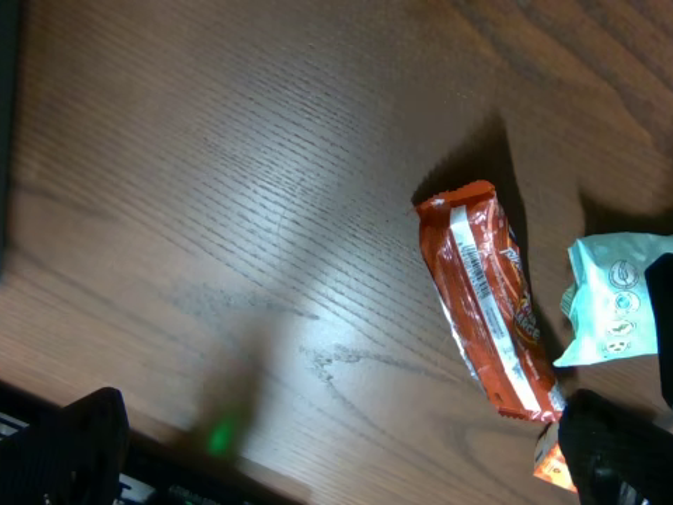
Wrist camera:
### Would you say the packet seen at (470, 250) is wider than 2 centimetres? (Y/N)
Y

